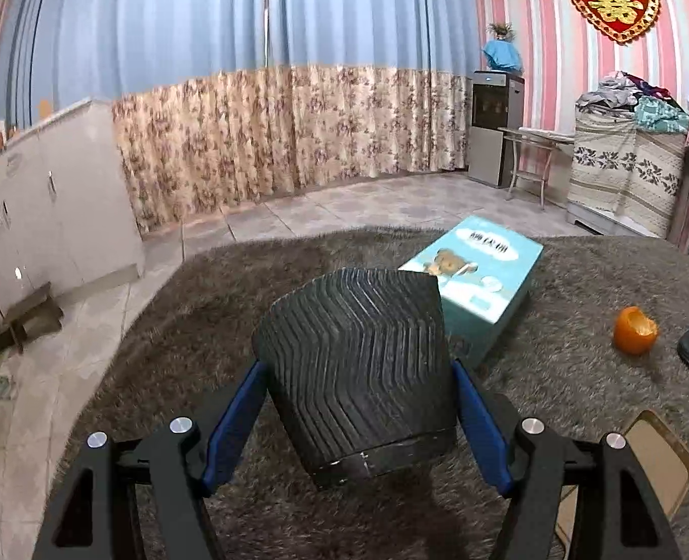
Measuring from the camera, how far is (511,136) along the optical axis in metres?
2.029

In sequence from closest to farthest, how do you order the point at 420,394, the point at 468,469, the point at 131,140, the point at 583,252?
the point at 420,394 < the point at 468,469 < the point at 583,252 < the point at 131,140

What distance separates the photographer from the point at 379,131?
7.320ft

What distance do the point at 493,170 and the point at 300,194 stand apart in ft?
5.231

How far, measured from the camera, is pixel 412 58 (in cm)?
198.1

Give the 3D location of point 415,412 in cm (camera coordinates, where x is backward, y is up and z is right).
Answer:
(-8.5, -3.9, 2.1)

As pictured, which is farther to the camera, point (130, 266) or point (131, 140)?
point (131, 140)

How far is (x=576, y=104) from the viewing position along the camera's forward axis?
1323 mm

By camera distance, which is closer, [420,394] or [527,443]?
[527,443]

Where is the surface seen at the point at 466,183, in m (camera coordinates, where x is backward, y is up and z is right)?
(-2.390, 0.811, 1.012)

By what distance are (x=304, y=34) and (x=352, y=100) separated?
62.3 cm

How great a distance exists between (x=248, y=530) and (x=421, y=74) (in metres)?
2.735

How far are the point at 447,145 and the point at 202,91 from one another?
2033 mm

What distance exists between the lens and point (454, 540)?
0.095 metres

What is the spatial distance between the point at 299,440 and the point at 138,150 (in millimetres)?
2090

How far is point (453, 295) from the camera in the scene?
0.172m

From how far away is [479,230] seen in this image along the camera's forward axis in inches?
8.92

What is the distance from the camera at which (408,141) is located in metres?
2.364

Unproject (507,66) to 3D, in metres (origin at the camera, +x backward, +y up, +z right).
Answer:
(-1.853, 1.756, 1.308)

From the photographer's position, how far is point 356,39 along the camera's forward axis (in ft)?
5.780

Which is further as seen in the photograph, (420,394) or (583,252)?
(583,252)

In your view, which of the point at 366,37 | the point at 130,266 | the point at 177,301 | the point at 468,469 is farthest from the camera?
the point at 366,37

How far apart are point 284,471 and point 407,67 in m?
2.629
